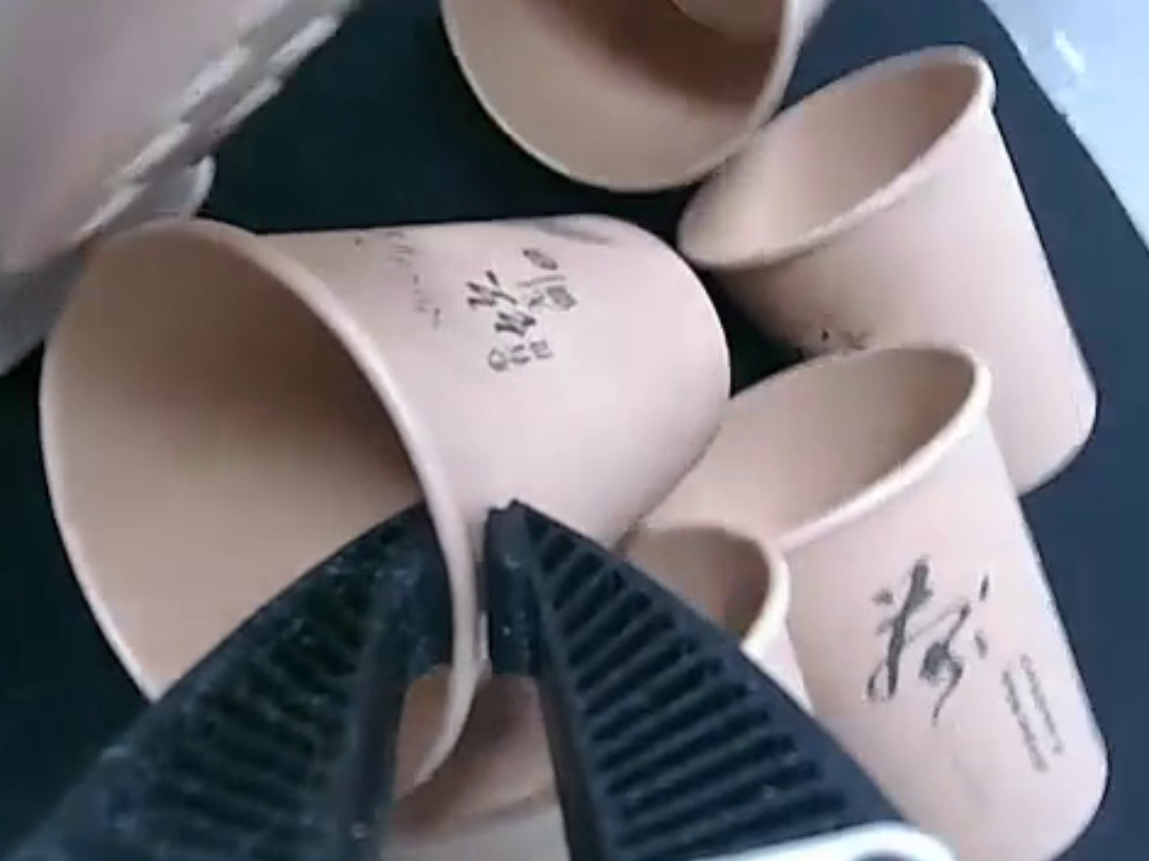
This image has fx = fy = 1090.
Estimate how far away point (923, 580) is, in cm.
17.6
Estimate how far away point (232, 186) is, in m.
0.193
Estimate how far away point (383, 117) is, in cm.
21.6
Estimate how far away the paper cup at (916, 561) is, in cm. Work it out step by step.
True size ~ 9.8 cm
Edge pixels: (764, 383), (1103, 781)
Size in the image = sqrt((1103 - 764)**2 + (781 - 383)**2) = 523 px
Distance = focal length * true size / size in the image = 1090 * 9.8 / 523 = 20.4 cm
